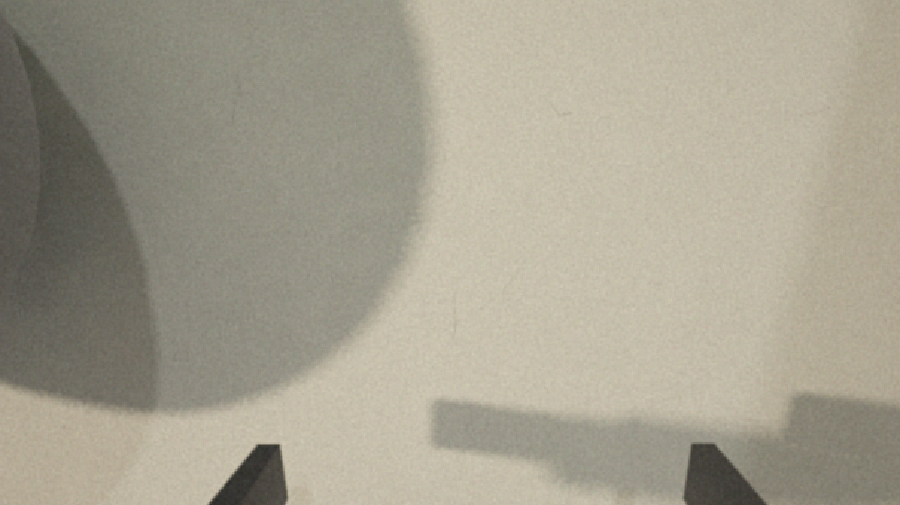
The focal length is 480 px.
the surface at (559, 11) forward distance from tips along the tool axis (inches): 1.4
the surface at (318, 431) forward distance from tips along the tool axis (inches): 1.1
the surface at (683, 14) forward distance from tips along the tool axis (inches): 1.4
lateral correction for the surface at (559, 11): right
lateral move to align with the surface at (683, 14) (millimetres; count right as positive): +46
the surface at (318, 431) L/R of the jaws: left
